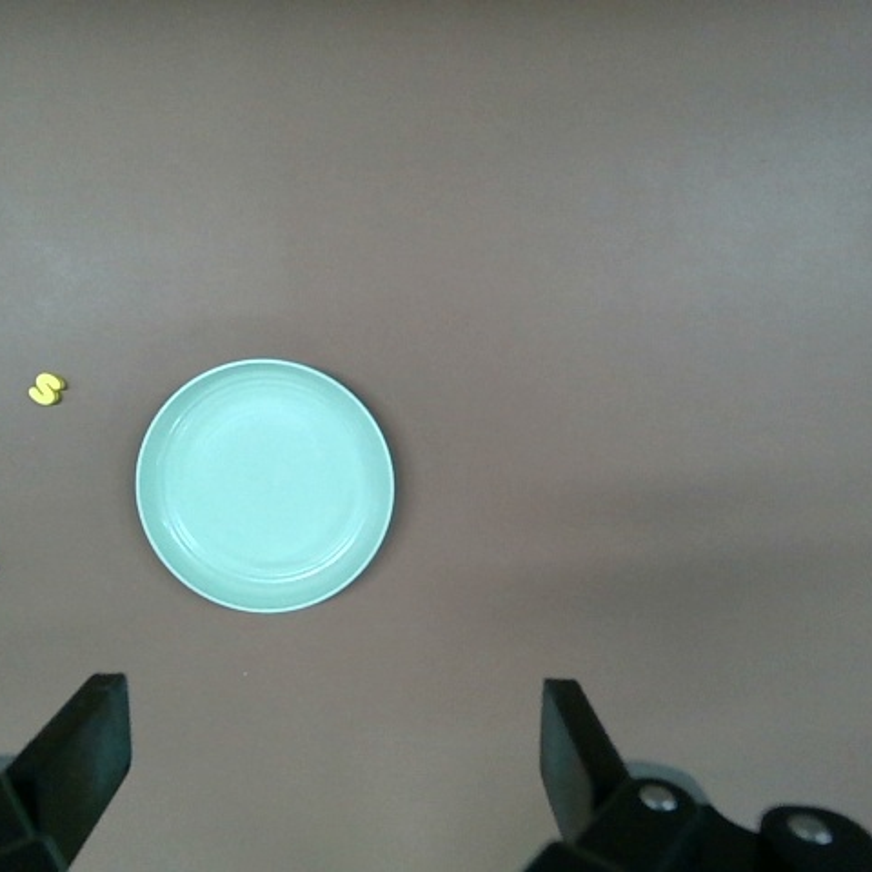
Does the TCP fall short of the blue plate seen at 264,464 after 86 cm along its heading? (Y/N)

N

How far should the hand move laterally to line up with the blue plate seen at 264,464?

Left: 84 mm

